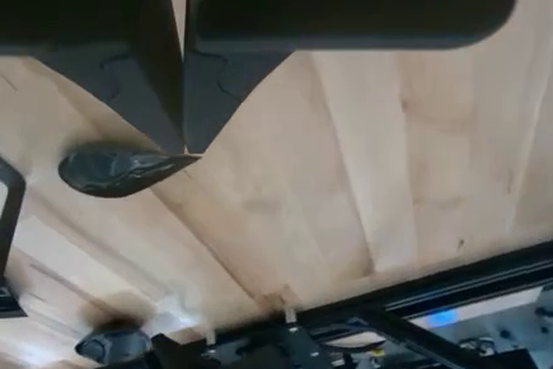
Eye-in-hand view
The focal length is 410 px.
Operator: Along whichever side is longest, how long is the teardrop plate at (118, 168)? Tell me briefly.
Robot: From one end to the other, the teardrop plate at (118, 168) is roughly 0.072 m.
